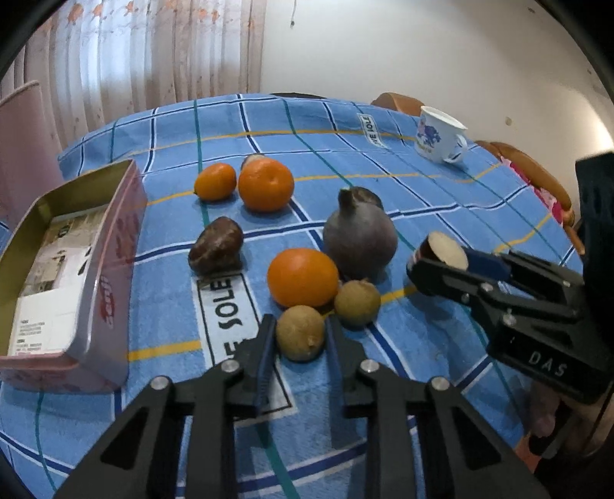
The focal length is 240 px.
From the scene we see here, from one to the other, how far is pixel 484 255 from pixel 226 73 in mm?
2140

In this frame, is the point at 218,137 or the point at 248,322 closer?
the point at 248,322

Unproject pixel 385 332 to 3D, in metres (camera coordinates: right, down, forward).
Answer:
(0.051, 0.042, 0.129)

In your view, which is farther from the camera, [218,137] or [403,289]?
[218,137]

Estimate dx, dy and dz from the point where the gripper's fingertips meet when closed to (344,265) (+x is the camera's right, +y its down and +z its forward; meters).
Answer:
(0.027, -0.033, 0.011)

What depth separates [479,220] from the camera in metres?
0.233

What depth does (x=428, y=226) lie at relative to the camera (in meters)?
0.210

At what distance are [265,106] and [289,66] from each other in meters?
2.286

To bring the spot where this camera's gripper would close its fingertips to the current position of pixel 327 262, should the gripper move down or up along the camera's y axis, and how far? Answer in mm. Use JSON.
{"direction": "up", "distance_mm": 35}

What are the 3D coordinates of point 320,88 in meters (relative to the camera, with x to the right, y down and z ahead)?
(0.212, -1.813, 1.948)

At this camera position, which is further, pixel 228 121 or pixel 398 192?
pixel 228 121

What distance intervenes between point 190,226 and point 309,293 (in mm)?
120

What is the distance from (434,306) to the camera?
0.471ft

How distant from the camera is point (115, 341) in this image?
3.61 inches

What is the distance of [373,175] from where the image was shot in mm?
271

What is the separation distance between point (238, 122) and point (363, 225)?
311mm

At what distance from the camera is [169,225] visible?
6.92 inches

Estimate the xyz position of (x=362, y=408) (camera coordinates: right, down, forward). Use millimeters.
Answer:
(20, 48, 65)

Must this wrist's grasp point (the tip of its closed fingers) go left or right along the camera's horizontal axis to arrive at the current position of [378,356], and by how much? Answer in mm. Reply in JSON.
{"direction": "right", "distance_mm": 43}

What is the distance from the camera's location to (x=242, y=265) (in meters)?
0.155

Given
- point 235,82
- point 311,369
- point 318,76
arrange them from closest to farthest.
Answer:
point 311,369
point 235,82
point 318,76

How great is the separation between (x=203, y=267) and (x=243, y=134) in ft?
0.918

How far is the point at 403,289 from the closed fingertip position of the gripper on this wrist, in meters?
0.077

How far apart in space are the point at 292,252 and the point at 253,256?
45 mm

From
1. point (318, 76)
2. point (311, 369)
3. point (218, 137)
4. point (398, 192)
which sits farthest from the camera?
point (318, 76)

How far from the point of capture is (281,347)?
4.31 inches

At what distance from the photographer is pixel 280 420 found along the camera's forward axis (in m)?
0.092
